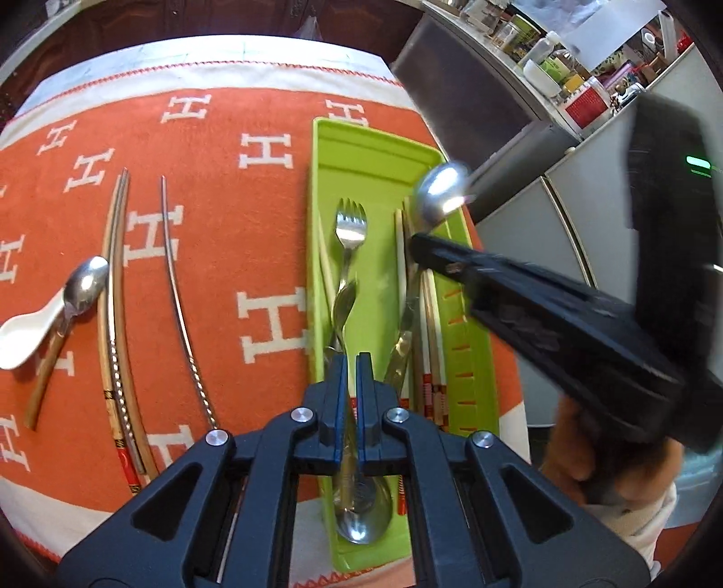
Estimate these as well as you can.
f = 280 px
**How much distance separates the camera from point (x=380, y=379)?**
Around 0.183 m.

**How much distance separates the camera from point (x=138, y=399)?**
Around 0.121 m.

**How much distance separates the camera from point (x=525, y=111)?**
Around 0.441 m.

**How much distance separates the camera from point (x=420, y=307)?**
Around 0.204 m.

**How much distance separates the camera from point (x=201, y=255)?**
Around 0.167 m.

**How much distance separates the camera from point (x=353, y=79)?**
Around 0.309 m.

